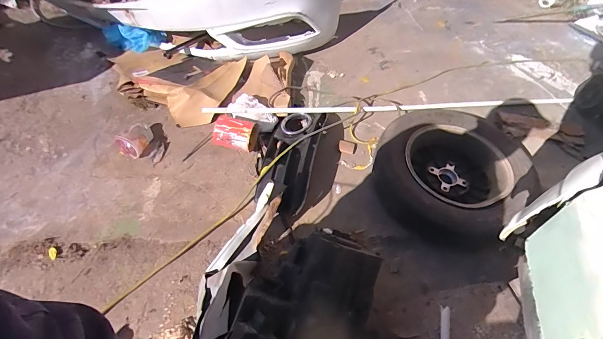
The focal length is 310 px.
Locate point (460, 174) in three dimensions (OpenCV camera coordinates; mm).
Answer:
(570, 19, 1117)

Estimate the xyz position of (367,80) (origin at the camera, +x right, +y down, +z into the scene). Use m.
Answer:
(0.305, -0.414, 1.447)

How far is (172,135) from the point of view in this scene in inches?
46.74

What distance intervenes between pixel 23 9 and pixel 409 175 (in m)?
2.180

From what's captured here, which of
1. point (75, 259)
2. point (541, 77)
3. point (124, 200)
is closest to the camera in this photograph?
point (75, 259)

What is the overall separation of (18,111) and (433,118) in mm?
1604

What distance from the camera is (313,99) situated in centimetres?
135.2

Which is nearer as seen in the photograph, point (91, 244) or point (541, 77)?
point (91, 244)

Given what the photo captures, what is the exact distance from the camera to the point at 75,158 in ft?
3.580

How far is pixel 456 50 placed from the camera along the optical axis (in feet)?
5.451

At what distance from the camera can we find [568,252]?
43.3cm

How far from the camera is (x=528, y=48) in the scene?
1747mm

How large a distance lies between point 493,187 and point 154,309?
3.644ft

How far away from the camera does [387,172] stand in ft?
3.255

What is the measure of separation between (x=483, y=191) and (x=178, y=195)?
3.403 ft

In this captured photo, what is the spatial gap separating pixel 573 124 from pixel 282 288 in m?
1.519

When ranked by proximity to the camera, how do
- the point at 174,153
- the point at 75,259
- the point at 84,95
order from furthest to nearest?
the point at 84,95 > the point at 174,153 > the point at 75,259

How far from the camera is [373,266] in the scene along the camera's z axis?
73.7 centimetres

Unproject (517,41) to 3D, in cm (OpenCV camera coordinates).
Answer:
(124.1, -73.5, 179.4)

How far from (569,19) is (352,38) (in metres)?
1.595

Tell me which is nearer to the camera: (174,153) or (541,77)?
(174,153)

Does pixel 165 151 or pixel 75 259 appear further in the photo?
pixel 165 151

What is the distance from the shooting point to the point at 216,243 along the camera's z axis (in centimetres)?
94.5
